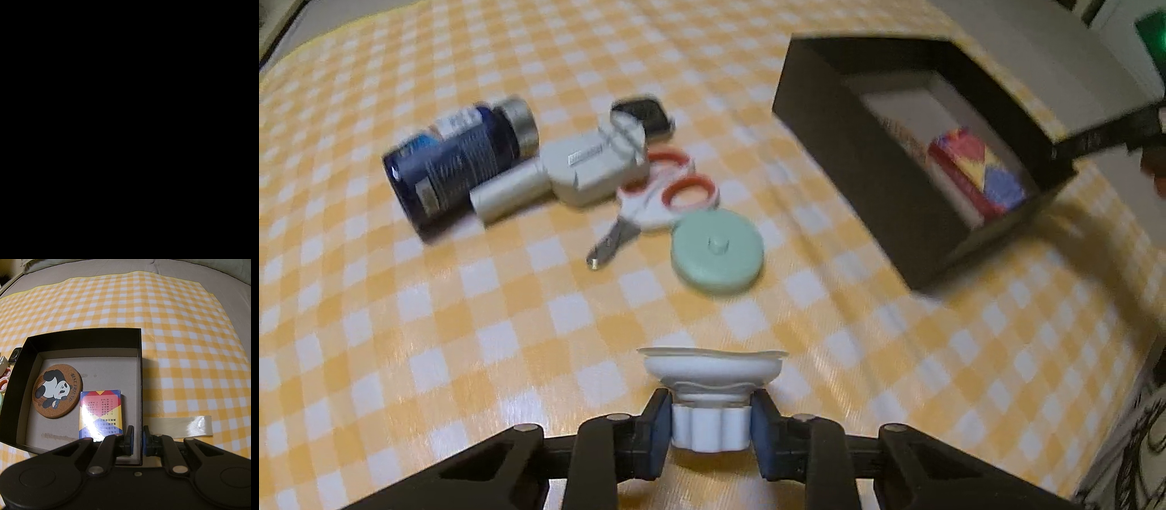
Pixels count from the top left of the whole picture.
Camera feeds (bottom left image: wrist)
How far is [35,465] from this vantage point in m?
0.048

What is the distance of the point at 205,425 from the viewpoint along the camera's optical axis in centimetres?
19.6

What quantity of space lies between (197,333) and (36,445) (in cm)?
39.1

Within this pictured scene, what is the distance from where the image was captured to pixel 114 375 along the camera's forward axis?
0.239 metres

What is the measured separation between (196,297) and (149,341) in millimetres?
285

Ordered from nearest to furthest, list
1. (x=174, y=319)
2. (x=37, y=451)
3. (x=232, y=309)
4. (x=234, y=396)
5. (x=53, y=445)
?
1. (x=37, y=451)
2. (x=53, y=445)
3. (x=234, y=396)
4. (x=174, y=319)
5. (x=232, y=309)

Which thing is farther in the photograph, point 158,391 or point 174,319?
point 174,319

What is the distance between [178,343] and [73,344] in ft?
0.656

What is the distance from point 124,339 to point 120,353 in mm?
33

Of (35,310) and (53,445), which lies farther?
(35,310)

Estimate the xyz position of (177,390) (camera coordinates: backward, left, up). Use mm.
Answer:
(-225, -85, -10)

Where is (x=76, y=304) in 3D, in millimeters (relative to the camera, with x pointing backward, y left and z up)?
(-348, 145, 228)

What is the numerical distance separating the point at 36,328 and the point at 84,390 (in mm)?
261

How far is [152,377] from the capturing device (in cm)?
23.8

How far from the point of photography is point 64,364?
244mm

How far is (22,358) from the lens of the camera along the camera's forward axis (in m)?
0.195

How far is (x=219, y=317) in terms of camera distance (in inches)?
12.69

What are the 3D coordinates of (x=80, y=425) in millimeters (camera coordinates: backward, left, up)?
(-186, 63, -55)

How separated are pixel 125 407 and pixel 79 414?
6.9cm

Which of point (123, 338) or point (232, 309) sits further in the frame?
point (232, 309)

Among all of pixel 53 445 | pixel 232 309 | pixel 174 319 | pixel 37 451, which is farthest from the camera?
pixel 232 309

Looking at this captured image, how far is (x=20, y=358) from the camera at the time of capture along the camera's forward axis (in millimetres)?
189

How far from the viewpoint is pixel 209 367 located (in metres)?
0.244
